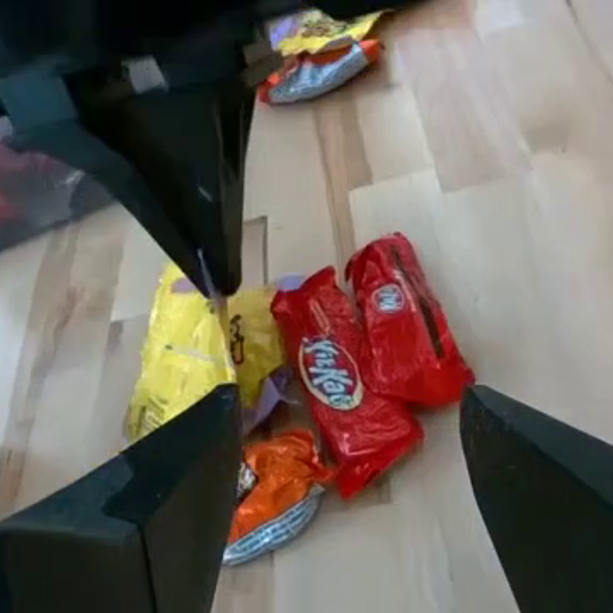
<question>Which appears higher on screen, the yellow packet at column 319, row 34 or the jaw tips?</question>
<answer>The yellow packet at column 319, row 34</answer>
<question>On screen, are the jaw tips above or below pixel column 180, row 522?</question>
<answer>Above</answer>
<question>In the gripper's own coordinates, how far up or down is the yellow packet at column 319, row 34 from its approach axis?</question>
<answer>Up by 3.9 inches</answer>
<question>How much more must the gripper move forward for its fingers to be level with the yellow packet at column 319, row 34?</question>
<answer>About 11.0 inches</answer>
